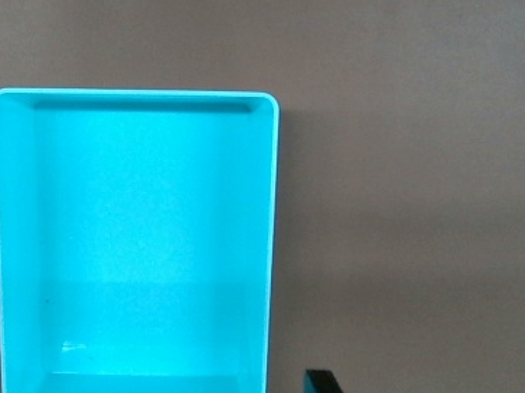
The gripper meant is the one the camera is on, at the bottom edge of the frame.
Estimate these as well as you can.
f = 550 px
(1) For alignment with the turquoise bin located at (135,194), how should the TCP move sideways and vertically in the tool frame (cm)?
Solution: left: 4 centimeters, up: 0 centimeters
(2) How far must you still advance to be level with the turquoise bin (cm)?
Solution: 40 centimeters
